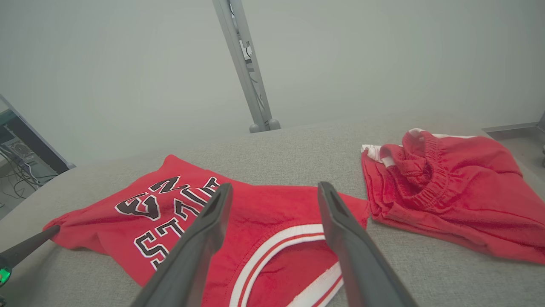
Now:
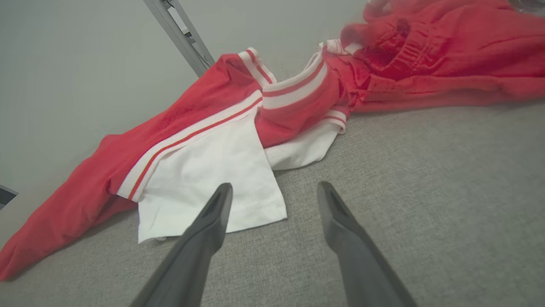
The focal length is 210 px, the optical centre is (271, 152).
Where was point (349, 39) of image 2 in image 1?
[386, 154]
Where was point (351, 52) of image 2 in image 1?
[386, 165]
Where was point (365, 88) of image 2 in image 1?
[388, 207]
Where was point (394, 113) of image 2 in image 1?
[405, 233]
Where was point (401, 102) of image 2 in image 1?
[412, 226]
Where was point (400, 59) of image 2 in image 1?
[418, 198]
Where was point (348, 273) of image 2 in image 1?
on the gripper
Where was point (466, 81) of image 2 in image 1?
[463, 230]
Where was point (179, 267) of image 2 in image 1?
on the gripper
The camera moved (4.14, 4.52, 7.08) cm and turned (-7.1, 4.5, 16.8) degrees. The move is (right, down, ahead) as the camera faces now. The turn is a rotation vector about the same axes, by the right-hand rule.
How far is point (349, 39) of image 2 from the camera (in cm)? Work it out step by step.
Match in image 1: (386, 154)
Lens distortion: small
Without the rotation = (386, 154) rotated by (7.1, -4.5, -16.8) degrees = (359, 98)
Shift in y = 98 − 39 = 59 px
Pixels from centre = 98 − 152 = -54 px
Depth = (focal length × move down − pixels from centre × move ahead) / shift = (210 × 4.52 − (-54) × 7.08) / 59 = (949.2 − (-382.32)) / 59 = 1331.52 / 59 = 22.6 cm
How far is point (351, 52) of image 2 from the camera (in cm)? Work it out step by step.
Match in image 1: (386, 165)
Lens distortion: small
Without the rotation = (386, 165) rotated by (7.1, -4.5, -16.8) degrees = (362, 109)
Shift in y = 109 − 52 = 57 px
Pixels from centre = 109 − 152 = -43 px
Depth = (focal length × move down − pixels from centre × move ahead) / shift = (210 × 4.52 − (-43) × 7.08) / 57 = (949.2 − (-304.44)) / 57 = 1253.64 / 57 = 22.0 cm
